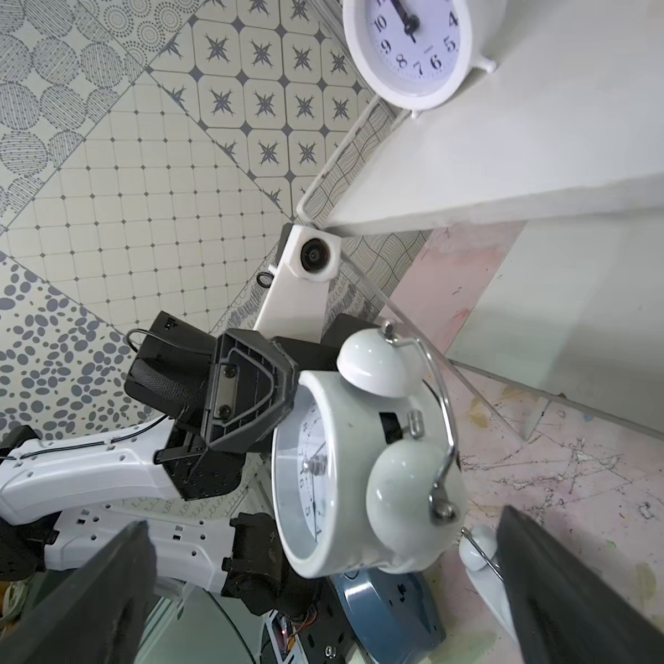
Must the end effector translate rightward to align with the matt white twin-bell clock at (418, 42)? Reply YES or NO.
=> YES
How far off is the matt white twin-bell clock at (418, 42) from whoever took this picture?
=> About 231 mm
